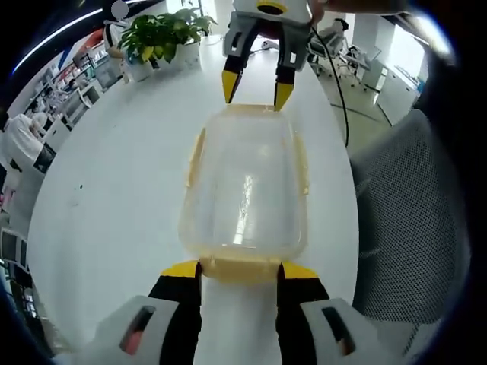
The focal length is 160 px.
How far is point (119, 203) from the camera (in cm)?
23.5
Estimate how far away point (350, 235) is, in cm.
18.8
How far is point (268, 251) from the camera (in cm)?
17.2
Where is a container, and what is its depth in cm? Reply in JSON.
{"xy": [244, 224], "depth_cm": 18.5}
